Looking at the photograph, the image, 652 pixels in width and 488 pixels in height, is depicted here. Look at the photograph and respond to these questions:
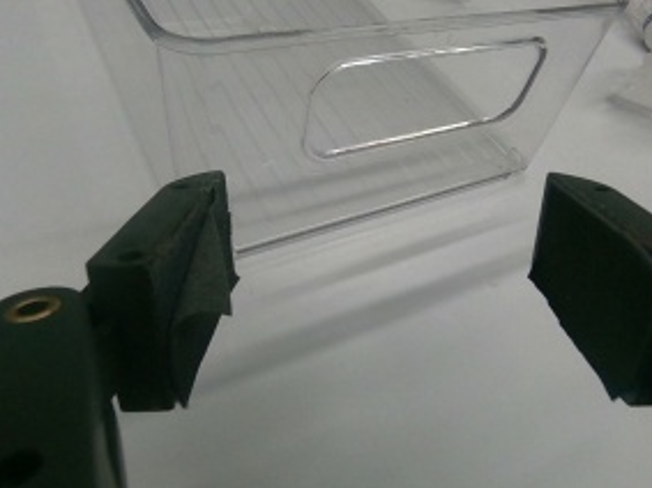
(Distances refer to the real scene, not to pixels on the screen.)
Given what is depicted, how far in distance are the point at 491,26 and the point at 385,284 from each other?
8.8cm

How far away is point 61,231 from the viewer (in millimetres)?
169

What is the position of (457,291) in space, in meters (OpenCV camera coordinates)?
(0.047, 0.017, 0.177)

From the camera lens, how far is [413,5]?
31.1 centimetres

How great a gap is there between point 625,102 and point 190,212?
27.1 centimetres

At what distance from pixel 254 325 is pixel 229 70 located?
0.077m

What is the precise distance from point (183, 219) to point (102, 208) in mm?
105

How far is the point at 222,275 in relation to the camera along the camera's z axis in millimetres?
102

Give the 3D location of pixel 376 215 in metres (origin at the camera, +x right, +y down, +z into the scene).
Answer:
(0.020, -0.011, 0.194)

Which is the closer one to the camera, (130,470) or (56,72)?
(130,470)

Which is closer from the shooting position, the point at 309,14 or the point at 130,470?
the point at 130,470

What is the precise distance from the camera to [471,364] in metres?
0.159

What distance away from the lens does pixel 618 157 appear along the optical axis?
0.241m

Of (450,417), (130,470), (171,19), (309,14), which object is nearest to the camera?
(130,470)

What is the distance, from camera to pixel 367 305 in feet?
0.551

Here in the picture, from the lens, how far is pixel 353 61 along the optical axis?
5.05 inches

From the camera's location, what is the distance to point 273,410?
0.466 ft

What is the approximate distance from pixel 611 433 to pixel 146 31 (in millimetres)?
170

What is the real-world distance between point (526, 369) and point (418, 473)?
0.052 meters

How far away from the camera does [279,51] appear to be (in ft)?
0.389

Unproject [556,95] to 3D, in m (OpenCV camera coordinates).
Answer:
(0.088, -0.057, 0.184)

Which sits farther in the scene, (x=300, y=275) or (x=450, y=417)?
(x=300, y=275)

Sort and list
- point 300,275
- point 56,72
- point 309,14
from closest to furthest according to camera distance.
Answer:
point 300,275, point 56,72, point 309,14
